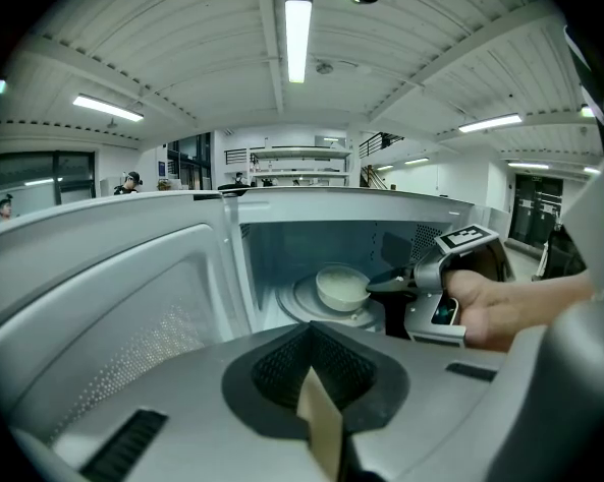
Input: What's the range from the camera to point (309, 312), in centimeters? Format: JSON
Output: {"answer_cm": 26.4}
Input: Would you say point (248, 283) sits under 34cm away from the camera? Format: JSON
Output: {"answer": true}
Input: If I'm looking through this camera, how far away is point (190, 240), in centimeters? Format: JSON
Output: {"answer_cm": 9.3}
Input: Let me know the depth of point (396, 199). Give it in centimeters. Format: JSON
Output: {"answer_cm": 15.4}
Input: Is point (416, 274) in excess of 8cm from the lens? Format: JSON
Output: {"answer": true}
